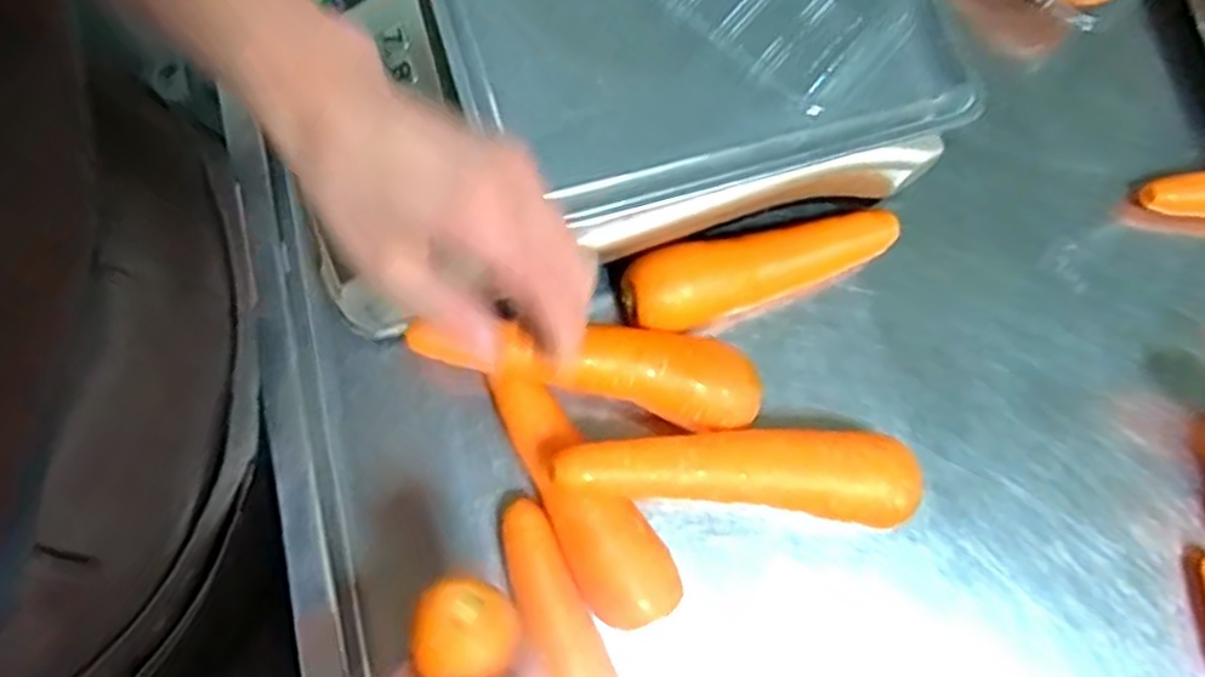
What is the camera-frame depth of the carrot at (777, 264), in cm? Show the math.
Edge pixels: (623, 292), (897, 239)
Actual size parallel to the image plane ≈ 15.8 cm
Size in pixels = √((897 − 623)² + (292 − 239)²) = 279 px
Focal length ≈ 890 px
Distance from the camera = focal length × actual size ÷ size in pixels = 890 × 15.8 ÷ 279 = 50.4 cm
